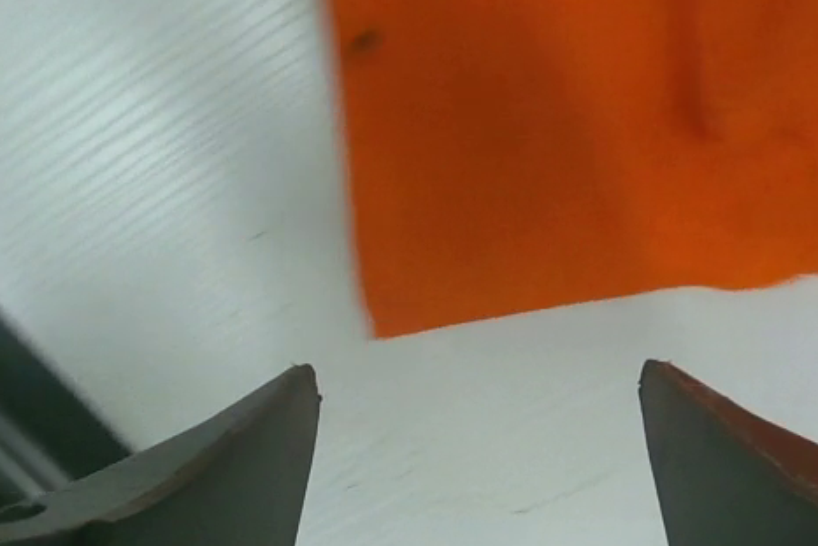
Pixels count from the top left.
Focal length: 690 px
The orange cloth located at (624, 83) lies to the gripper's right.
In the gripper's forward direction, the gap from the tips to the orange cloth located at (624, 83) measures 5 in.
